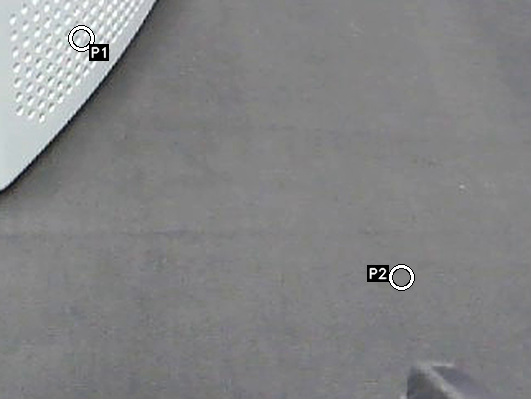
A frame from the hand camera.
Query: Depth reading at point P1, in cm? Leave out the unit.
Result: 49.0
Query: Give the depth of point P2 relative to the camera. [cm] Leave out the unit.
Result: 48.4
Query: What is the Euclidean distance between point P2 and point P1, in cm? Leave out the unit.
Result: 23.9
